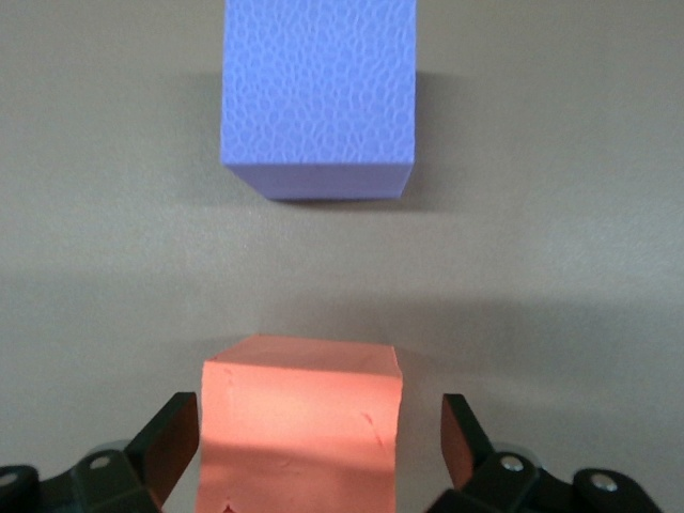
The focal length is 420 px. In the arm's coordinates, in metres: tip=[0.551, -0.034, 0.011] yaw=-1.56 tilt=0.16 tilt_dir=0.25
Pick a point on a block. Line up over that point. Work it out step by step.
Block: pixel (319, 118)
Where the gripper would land: (319, 417)
Error right in the picture ≈ 0.006 m
Error up in the picture ≈ 0.103 m
Picture right, in the arm's axes = (cos(yaw), sin(yaw)) = (cos(-1.56), sin(-1.56)) = (0.011, -1.000)
Picture up, in the arm's axes = (-sin(yaw), cos(yaw)) = (1.000, 0.011)
Move = error right · picture right + error up · picture up = 0.006 · (0.011, -1.000) + 0.103 · (1.000, 0.011) = (0.103, -0.005) m
New position = tip + move = (0.551, -0.034) + (0.103, -0.005) = (0.654, -0.039) m
Distance to move = √(0.103² + (-0.005)²) = 0.103 m
Lined up to begin with (within 0.02 m)? 0.103 ≥ 0.02, so no
